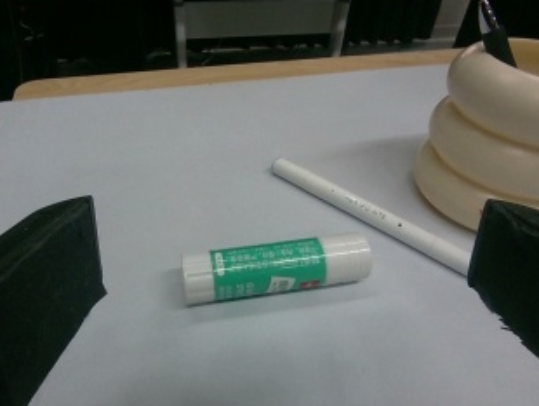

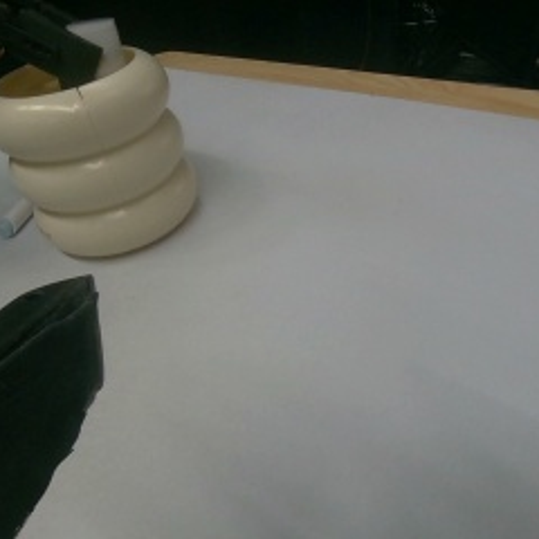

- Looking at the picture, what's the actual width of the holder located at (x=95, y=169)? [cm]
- Looks like 9.6 cm.
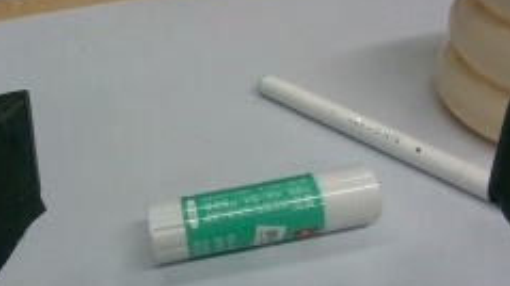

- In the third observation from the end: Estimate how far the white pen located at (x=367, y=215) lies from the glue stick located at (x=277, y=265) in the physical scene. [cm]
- roughly 8.4 cm
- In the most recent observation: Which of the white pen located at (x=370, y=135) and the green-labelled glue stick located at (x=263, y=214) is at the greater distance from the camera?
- I'd go with the white pen.
